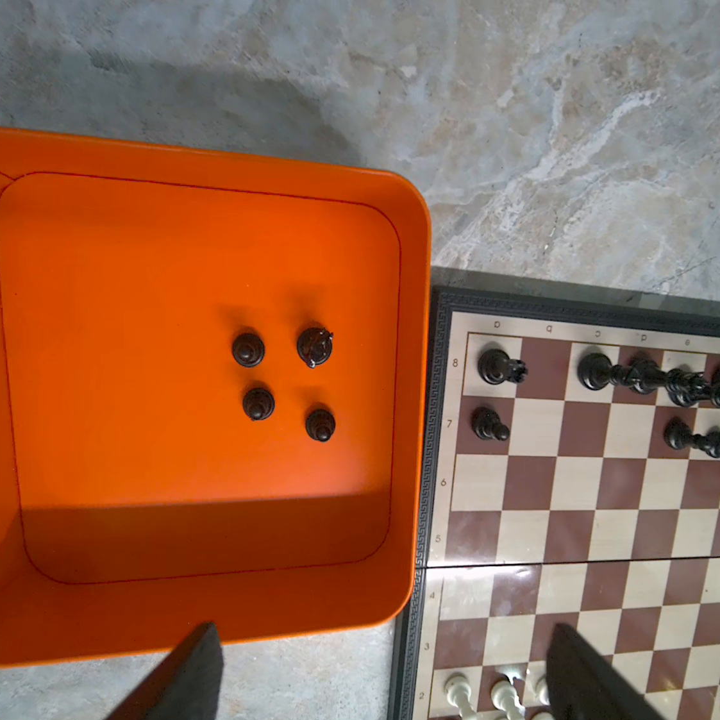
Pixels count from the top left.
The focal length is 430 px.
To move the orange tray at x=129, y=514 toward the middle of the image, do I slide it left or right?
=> right
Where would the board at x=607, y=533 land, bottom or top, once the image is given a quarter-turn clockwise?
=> bottom
